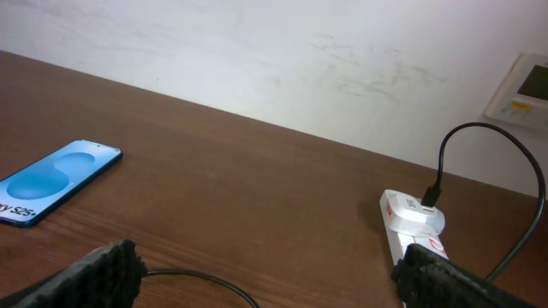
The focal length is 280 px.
The picture puts the phone seen at <38, 187> at a depth of thirty-one centimetres.
Compared with the jaws, the phone seen at <38, 187> is off to the left.
